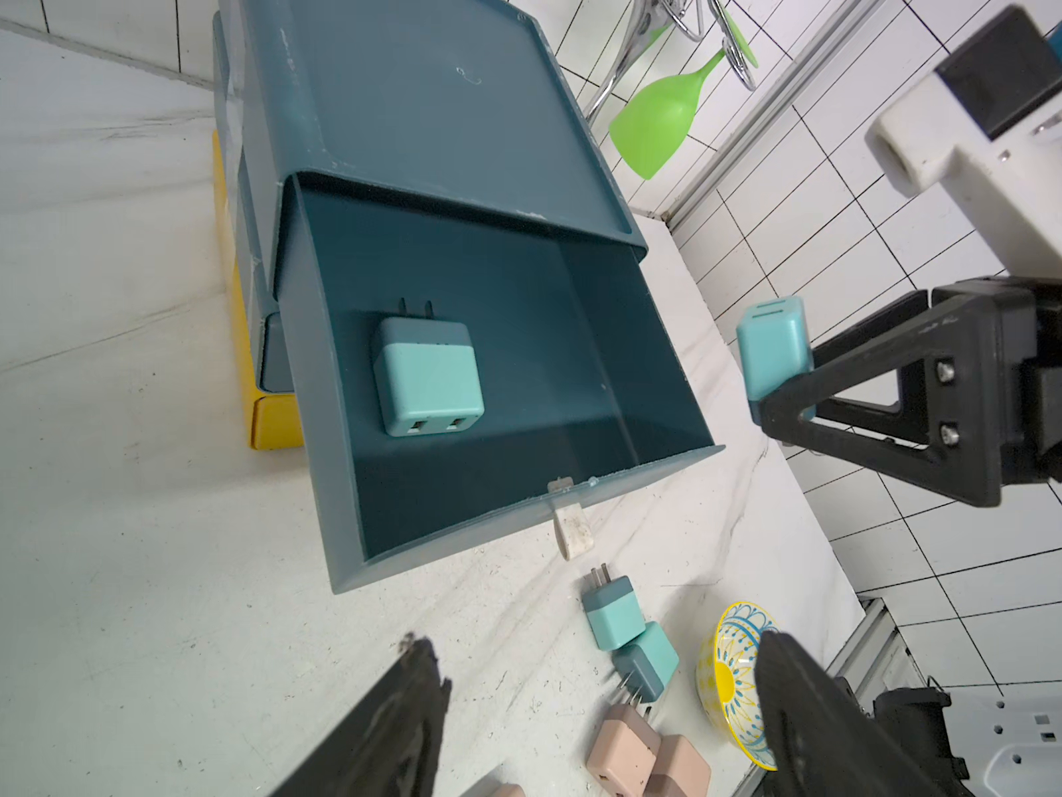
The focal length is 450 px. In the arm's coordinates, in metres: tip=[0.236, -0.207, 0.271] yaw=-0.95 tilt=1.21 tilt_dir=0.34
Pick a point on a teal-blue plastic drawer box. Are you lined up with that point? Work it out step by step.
Teal-blue plastic drawer box: at (429, 178)
Spot straight below the gripper: (327, 720)
Error right in the image ≈ -0.059 m, ignoring height (the point only appears right of the landing spot because of the viewpoint)
Error up in the image ≈ 0.159 m
Image right, in the arm's axes = (cos(yaw), sin(yaw)) = (cos(-0.95), sin(-0.95)) = (0.582, -0.813)
Image up, in the arm's axes = (-sin(yaw), cos(yaw)) = (0.813, 0.582)
Move = error right * image right + error up * image up = -0.059 * (0.582, -0.813) + 0.159 * (0.813, 0.582) = (0.095, 0.141) m
Goal = tip + move = (0.236, -0.207) + (0.095, 0.141) = (0.331, -0.066) m
Distance to move = sqrt(0.095^2 + 0.141^2) = 0.170 m
Lined up (within 0.02 m)? 0.170 >= 0.02, so no
